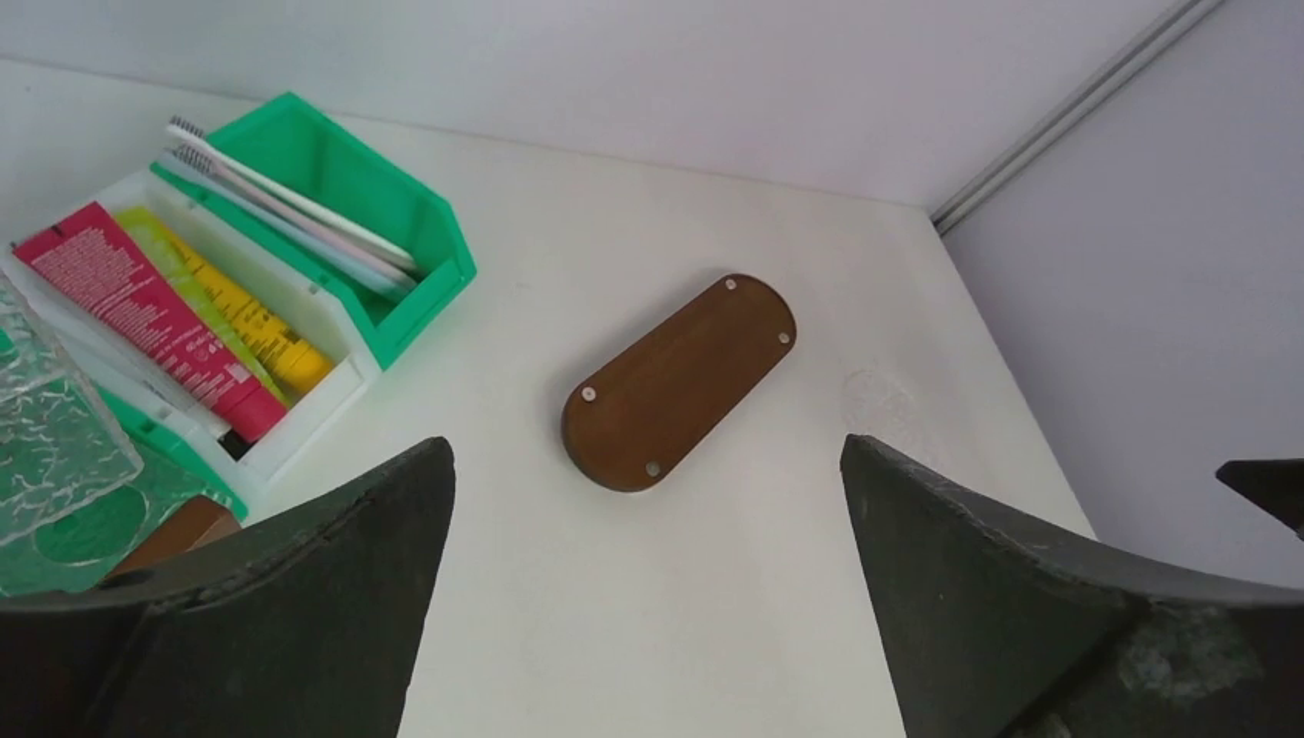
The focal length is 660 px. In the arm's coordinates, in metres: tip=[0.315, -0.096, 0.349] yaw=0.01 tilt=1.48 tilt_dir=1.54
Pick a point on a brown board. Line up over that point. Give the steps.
Brown board: at (645, 408)
Going straight down, the gripper lands at: (420, 676)
Error right in the image ~ 0.137 m
Error up in the image ~ 0.210 m
Image right, in the arm's axes = (cos(yaw), sin(yaw)) = (cos(0.01), sin(0.01)) = (1.000, 0.010)
Image up, in the arm's axes = (-sin(yaw), cos(yaw)) = (-0.010, 1.000)
Move = error right * image right + error up * image up = 0.137 * (1.000, 0.010) + 0.210 * (-0.010, 1.000) = (0.135, 0.211) m
New position = tip + move = (0.315, -0.096) + (0.135, 0.211) = (0.450, 0.115) m
Distance to move = sqrt(0.135**2 + 0.211**2) = 0.250 m
Lined up to begin with (within 0.02 m)? 0.250 >= 0.02, so no
